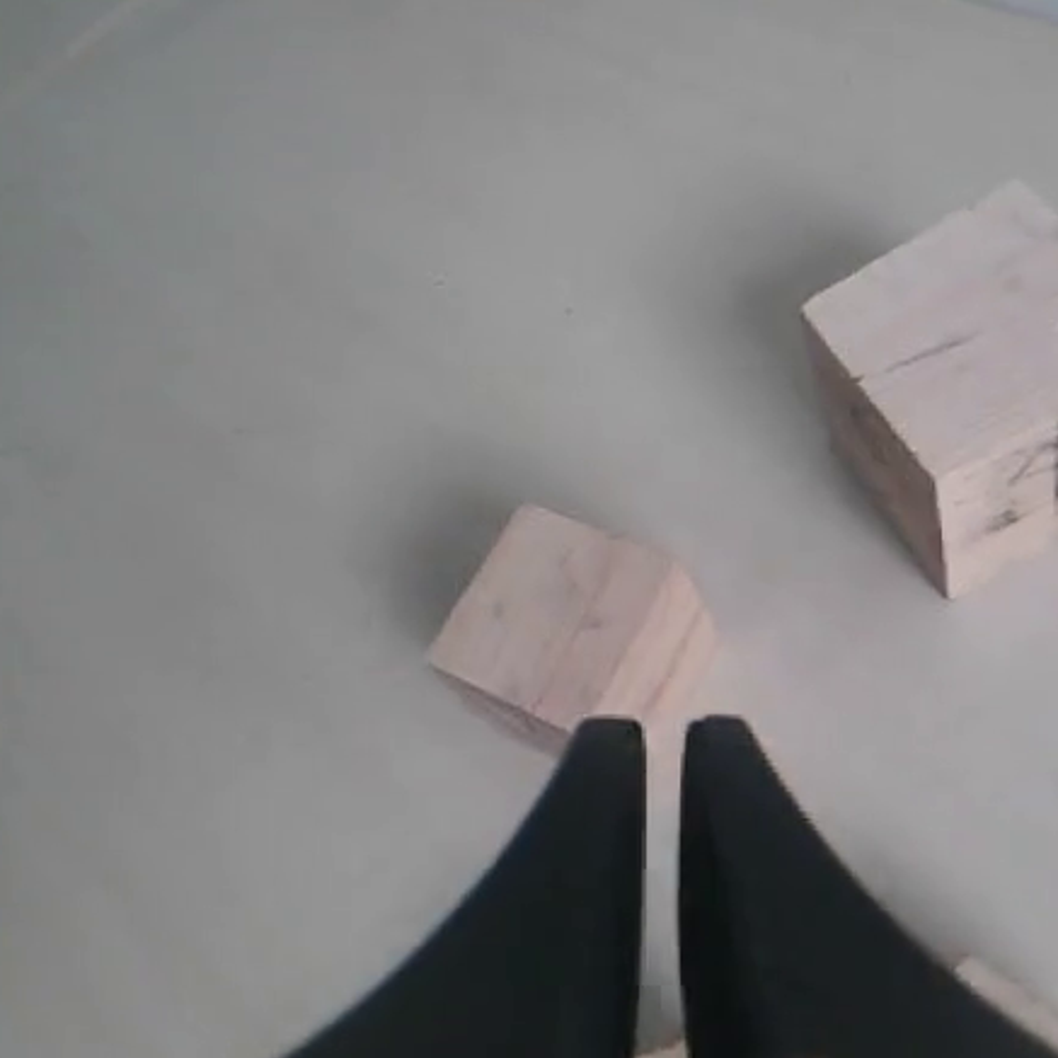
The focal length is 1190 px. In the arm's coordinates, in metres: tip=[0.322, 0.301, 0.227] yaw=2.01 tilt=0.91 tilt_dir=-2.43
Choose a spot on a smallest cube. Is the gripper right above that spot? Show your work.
Smallest cube: pixel (577, 623)
Going straight down, the gripper lands at: (932, 1017)
Gap right in the image ~ -0.080 m
Gap up in the image ~ 0.095 m
Image right, in the arm's axes = (cos(yaw), sin(yaw)) = (cos(2.01), sin(2.01)) = (-0.425, 0.905)
Image up, in the arm's axes = (-sin(yaw), cos(yaw)) = (-0.905, -0.425)
Move = gap right * image right + gap up * image up = -0.080 * (-0.425, 0.905) + 0.095 * (-0.905, -0.425) = (-0.052, -0.113) m
Goal = tip + move = (0.322, 0.301) + (-0.052, -0.113) = (0.270, 0.188) m
Length of the move = sqrt((-0.052)**2 + (-0.113)**2) = 0.124 m
Lined up (within 0.02 m)? 0.124 >= 0.02, so no
